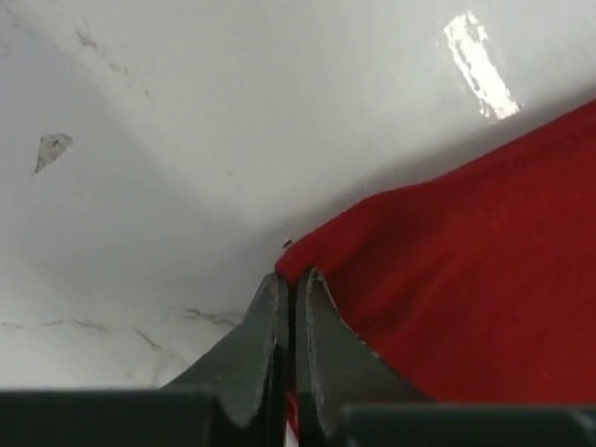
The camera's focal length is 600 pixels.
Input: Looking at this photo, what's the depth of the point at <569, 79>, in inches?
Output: That's 5.9 in.
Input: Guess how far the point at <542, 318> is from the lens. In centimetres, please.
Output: It's roughly 17.2 cm from the lens.
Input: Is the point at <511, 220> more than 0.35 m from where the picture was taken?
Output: no
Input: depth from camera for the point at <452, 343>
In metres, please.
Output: I'd estimate 0.170 m.
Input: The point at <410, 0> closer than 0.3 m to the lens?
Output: yes
